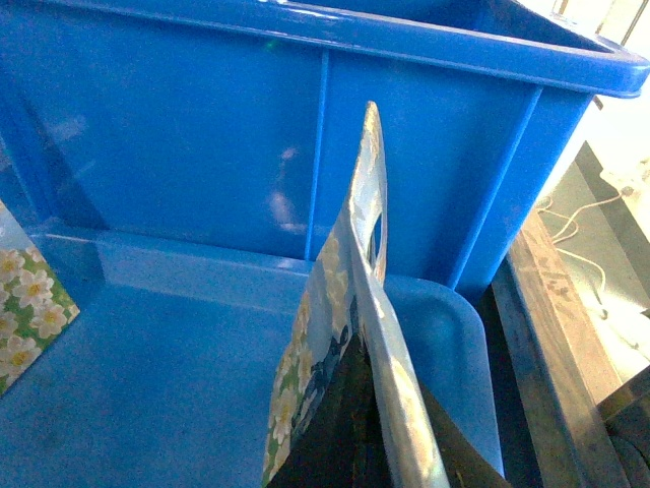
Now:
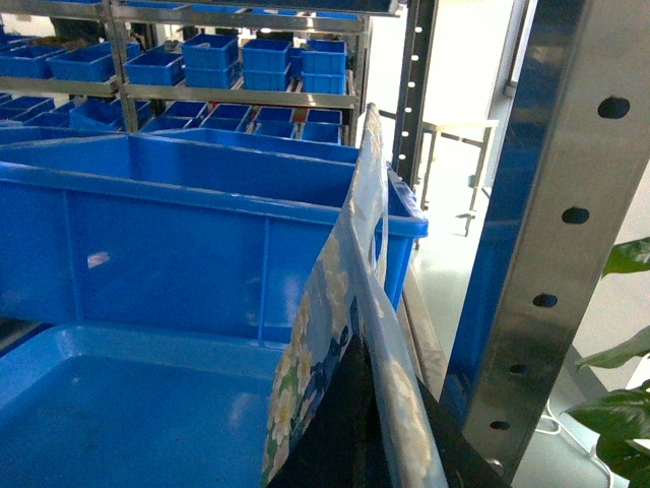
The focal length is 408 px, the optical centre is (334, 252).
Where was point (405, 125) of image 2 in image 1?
out of view
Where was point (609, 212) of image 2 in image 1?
out of view
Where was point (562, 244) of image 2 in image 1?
out of view
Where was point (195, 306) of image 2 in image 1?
[206, 199]
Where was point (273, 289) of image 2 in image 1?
[332, 177]
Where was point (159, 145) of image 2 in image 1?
out of view
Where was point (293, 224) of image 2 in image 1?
[377, 55]
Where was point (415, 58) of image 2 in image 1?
out of view
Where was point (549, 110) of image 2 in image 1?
out of view
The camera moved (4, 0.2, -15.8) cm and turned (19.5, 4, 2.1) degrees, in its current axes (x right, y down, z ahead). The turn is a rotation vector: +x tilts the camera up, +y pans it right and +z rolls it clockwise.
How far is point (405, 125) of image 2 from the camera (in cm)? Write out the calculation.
In image 1: out of view, so can't triangulate
Depth ~ 81.8 cm
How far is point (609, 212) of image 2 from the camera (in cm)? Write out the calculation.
In image 1: out of view, so can't triangulate
Depth ~ 19.2 cm
